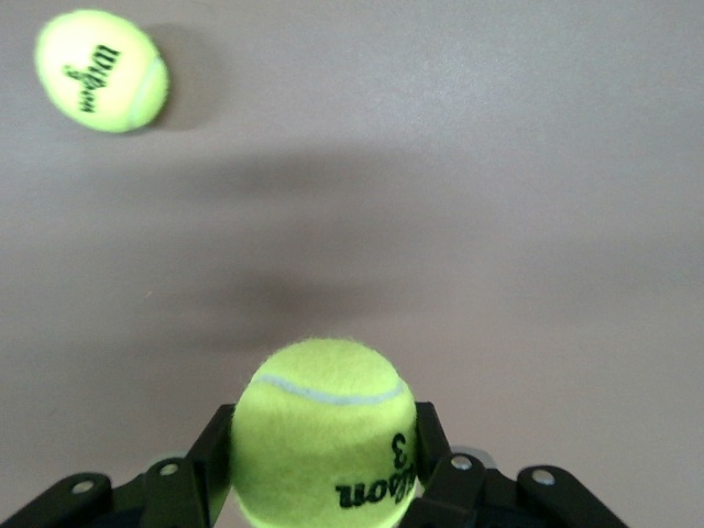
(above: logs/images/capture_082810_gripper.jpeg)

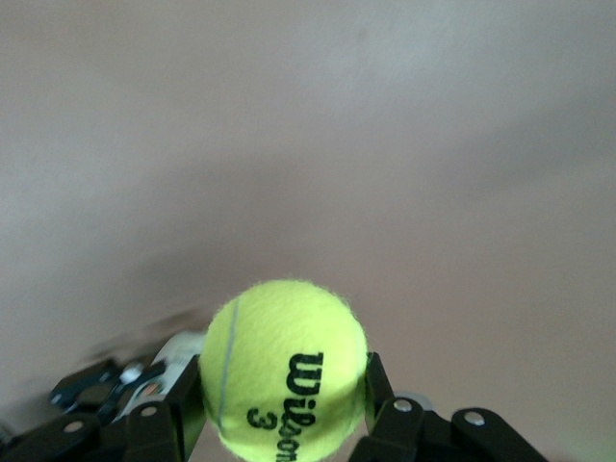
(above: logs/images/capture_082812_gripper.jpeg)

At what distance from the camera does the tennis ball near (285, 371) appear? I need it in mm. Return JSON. {"answer_mm": 125}
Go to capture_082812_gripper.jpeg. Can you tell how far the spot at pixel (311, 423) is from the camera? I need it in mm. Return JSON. {"answer_mm": 126}
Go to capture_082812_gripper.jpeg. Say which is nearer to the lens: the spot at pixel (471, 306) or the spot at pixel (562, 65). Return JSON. {"answer": "spot at pixel (562, 65)"}
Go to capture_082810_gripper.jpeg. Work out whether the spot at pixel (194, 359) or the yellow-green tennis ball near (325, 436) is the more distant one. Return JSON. {"answer": "spot at pixel (194, 359)"}
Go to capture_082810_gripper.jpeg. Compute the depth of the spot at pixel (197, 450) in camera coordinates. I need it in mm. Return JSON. {"answer_mm": 123}
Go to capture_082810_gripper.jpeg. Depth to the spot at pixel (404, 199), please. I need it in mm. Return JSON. {"answer_mm": 315}
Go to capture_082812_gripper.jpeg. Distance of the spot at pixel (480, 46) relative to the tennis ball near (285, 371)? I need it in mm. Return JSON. {"answer_mm": 405}
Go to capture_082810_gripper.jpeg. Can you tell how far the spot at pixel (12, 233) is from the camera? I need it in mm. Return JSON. {"answer_mm": 327}
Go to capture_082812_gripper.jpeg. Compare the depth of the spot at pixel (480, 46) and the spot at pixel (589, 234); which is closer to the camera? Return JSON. {"answer": "spot at pixel (480, 46)"}
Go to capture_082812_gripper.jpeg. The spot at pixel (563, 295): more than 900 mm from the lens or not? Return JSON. {"answer": false}
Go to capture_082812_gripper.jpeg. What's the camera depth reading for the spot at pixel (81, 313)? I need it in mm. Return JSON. {"answer_mm": 456}
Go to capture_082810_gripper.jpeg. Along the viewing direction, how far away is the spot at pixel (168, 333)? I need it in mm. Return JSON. {"answer_mm": 352}
